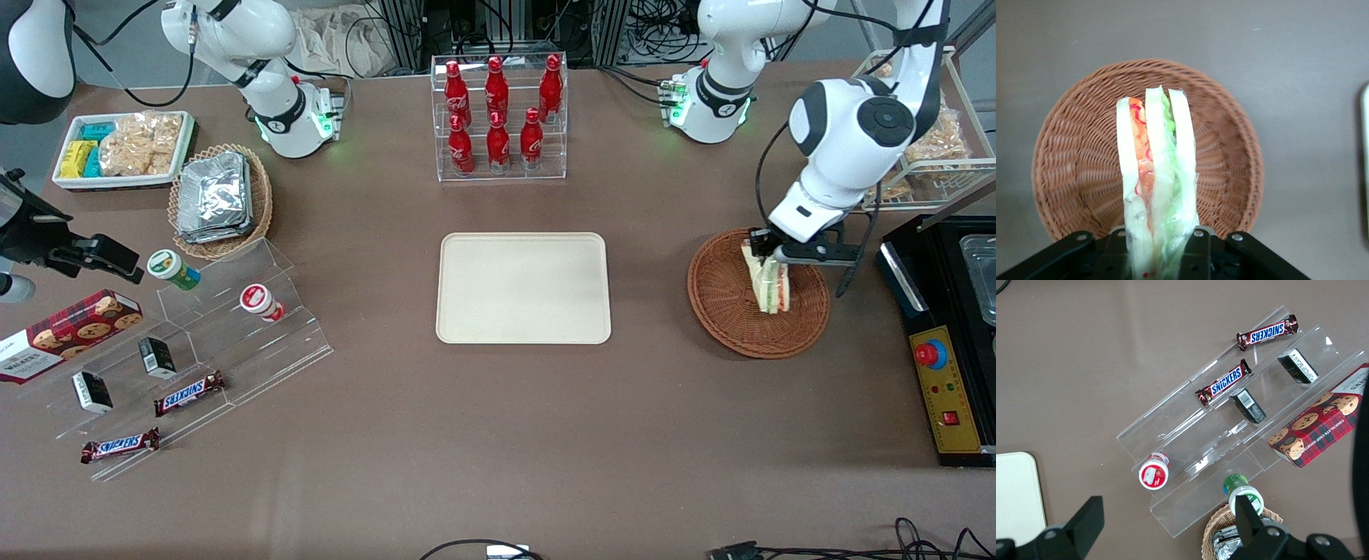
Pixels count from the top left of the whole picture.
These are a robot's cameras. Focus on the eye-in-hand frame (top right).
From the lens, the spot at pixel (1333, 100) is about 0.326 m away.
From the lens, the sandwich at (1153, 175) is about 0.116 m away.
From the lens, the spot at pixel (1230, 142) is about 0.298 m away.
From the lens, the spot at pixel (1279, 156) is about 0.332 m away.
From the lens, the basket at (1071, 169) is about 0.325 m away.
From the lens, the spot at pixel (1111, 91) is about 0.302 m away.
